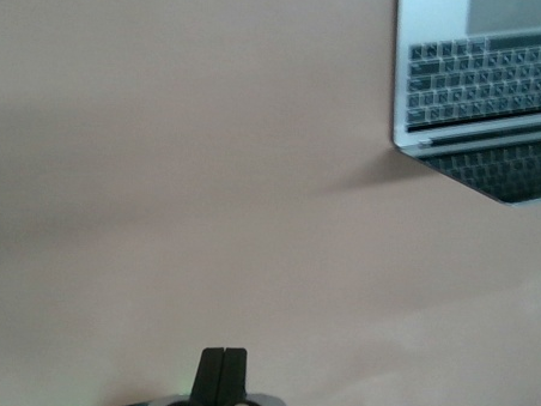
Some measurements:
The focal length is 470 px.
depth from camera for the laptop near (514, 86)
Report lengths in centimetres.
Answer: About 57.6 centimetres from the camera.
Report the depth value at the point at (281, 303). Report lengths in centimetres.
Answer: It's about 62.9 centimetres away.
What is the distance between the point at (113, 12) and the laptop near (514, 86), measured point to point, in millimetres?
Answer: It's about 473 millimetres.
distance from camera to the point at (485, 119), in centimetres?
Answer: Close to 58.5 centimetres.
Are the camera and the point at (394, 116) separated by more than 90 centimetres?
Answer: No.
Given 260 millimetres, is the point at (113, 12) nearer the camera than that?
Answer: No.
